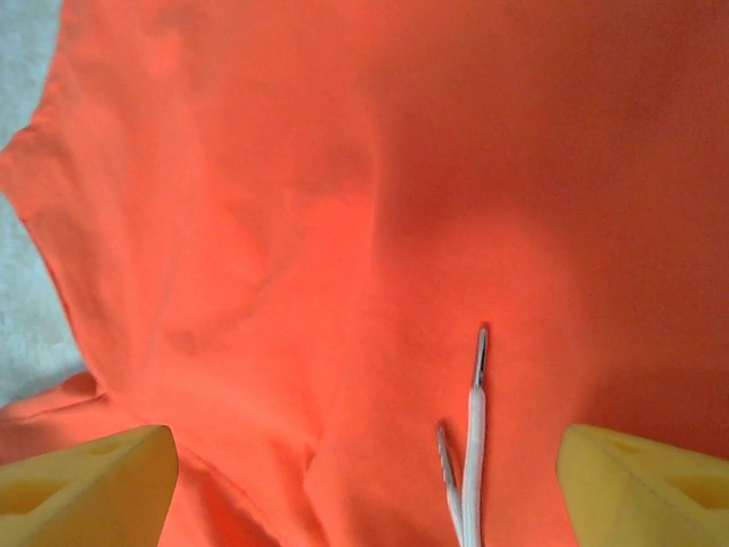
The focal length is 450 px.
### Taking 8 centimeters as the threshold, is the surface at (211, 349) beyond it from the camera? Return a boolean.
True

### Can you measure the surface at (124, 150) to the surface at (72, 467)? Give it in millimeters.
I'd say 239 millimeters.

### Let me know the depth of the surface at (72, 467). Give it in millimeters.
About 72 millimeters.

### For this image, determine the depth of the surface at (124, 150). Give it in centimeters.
It's about 26.4 centimeters away.

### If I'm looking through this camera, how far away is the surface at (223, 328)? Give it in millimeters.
Somewhere near 197 millimeters.

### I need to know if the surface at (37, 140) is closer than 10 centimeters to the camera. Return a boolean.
False

